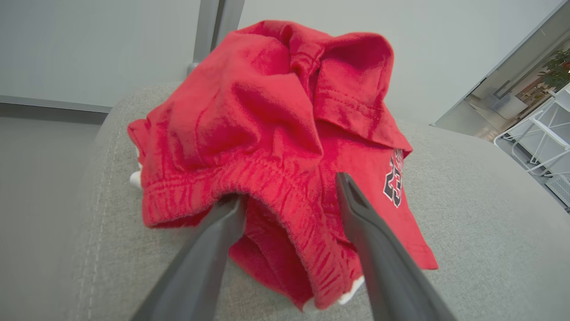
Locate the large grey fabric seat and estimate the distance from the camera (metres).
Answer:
(481, 214), 0.281 metres

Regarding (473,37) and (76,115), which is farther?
(473,37)

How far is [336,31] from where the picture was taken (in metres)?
0.546

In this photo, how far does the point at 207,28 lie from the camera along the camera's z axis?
475mm

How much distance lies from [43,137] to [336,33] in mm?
769

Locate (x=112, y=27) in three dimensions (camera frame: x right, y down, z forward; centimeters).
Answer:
(-35.2, -30.1, 42.0)

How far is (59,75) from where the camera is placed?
0.454 meters

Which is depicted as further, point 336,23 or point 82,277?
point 336,23

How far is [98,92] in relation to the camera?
0.506m

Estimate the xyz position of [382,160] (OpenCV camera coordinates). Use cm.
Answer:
(6.7, -1.1, 15.0)

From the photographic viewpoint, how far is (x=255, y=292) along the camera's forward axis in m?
0.137

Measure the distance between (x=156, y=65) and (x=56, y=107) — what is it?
0.274m

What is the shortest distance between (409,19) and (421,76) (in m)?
0.227

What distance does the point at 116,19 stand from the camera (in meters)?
0.413

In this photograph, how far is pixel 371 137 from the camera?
0.144 metres

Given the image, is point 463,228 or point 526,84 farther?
point 526,84

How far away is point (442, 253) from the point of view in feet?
0.666

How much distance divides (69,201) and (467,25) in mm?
1137
